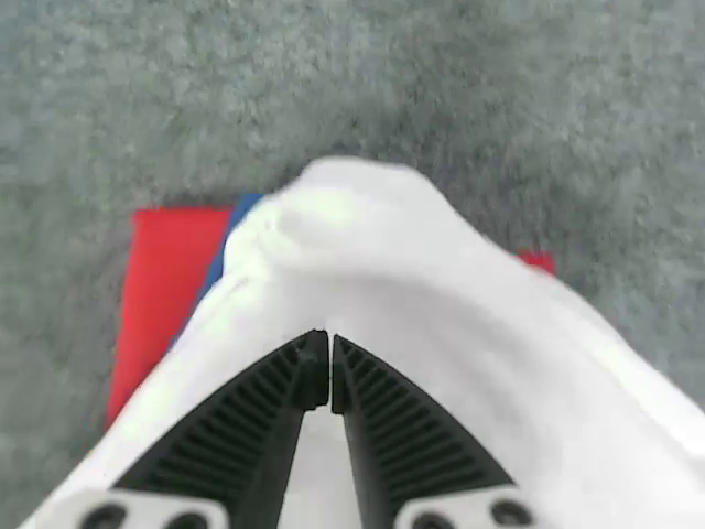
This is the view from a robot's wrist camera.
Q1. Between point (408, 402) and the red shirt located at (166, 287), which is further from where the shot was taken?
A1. the red shirt located at (166, 287)

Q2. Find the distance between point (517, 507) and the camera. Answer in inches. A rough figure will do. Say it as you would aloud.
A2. three inches

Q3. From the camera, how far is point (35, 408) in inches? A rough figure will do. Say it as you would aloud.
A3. seven inches

